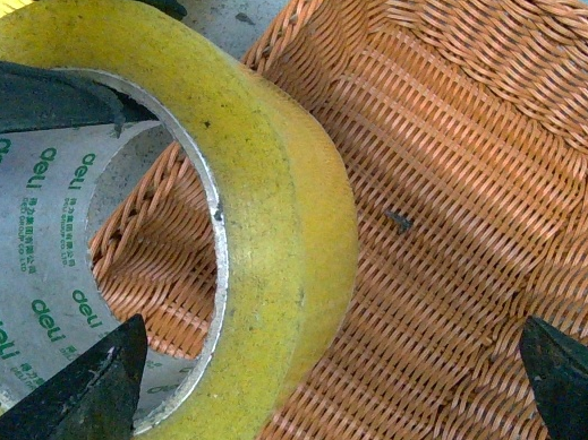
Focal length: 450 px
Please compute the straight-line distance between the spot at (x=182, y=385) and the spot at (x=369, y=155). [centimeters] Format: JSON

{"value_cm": 20.4}

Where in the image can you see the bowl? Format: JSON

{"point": null}

